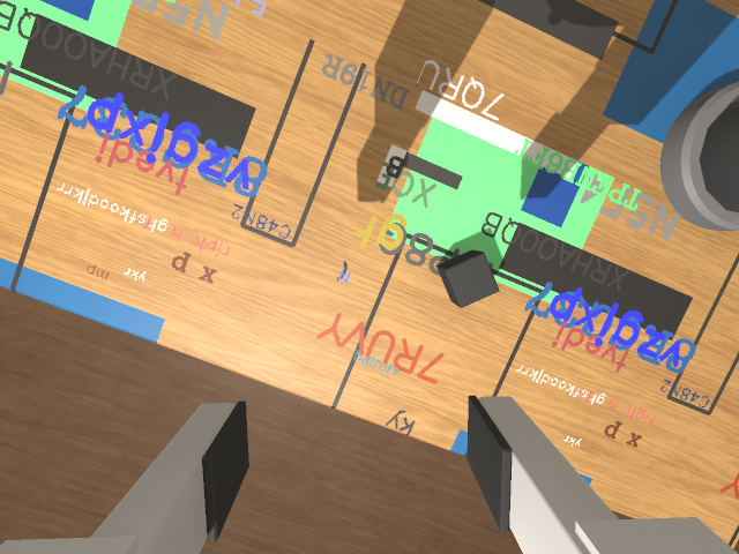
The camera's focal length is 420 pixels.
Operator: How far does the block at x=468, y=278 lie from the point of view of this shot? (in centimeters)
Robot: 24.7
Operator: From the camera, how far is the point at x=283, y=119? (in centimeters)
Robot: 25.5
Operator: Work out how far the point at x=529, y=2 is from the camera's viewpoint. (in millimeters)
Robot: 254
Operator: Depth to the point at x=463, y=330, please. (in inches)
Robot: 10.9
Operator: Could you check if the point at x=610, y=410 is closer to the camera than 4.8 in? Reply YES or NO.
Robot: NO
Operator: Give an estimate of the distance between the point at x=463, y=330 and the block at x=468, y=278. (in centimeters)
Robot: 4.6
